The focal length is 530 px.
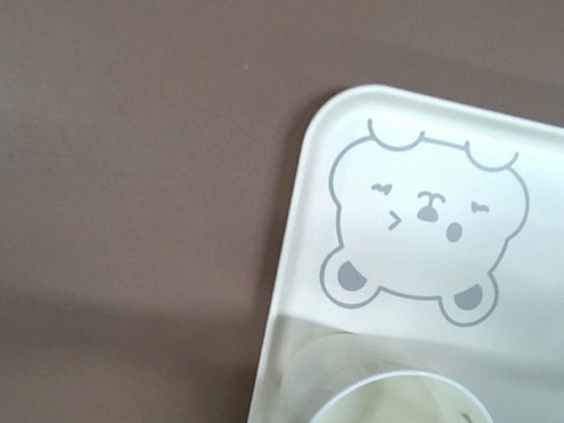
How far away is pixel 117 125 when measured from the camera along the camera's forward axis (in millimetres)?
240

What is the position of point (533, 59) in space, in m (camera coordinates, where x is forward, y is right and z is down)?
(0.271, 0.122, -0.073)

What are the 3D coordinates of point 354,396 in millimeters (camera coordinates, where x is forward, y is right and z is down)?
(259, 36, 92)

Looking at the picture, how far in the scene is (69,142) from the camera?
0.776ft

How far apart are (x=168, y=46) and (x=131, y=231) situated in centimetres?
8.5

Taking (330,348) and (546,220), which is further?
(546,220)

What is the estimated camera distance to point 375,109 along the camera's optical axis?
0.836 ft

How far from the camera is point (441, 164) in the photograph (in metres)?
0.26

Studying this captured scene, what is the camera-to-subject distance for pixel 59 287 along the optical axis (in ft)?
0.78

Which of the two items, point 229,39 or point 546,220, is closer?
point 229,39

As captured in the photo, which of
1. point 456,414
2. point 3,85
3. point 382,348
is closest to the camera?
point 456,414

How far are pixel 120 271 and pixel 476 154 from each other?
0.18 meters

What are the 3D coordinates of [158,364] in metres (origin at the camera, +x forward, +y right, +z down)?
(0.247, -0.059, 0.073)

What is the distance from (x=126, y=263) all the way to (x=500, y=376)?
198 millimetres

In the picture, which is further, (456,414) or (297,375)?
(297,375)

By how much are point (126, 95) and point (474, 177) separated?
169mm

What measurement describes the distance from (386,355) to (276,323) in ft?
0.18

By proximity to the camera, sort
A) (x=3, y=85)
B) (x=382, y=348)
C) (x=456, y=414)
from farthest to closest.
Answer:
(x=382, y=348) > (x=3, y=85) > (x=456, y=414)

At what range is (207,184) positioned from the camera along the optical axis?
24.7cm

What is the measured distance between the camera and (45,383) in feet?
0.78

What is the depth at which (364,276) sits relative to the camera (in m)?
0.26

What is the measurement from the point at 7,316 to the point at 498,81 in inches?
10.17

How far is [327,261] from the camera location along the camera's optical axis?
25.6 centimetres
